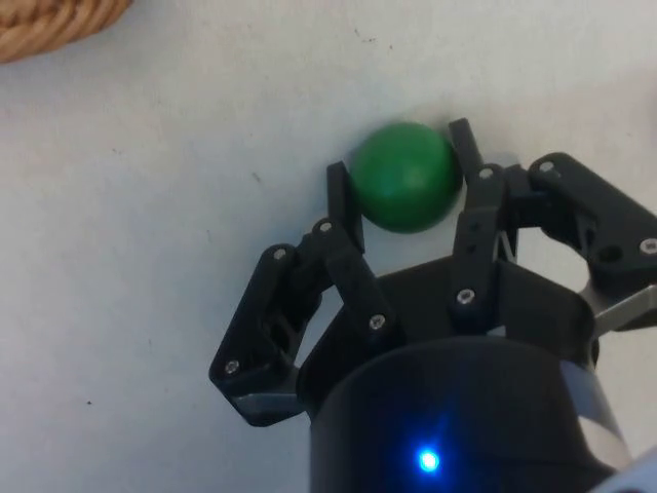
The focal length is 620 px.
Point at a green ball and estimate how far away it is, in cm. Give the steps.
Location: (402, 177)
Opposite edges: (356, 196), (456, 158)
Size in the image = sqrt((456 - 356)**2 + (196 - 158)**2) = 107 px
True size ~ 3.9 cm
Distance from the camera = focal length * true size / size in the image = 620 * 3.9 / 107 = 22.6 cm
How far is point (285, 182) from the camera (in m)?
0.27
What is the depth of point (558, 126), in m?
0.26
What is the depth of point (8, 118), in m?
0.24
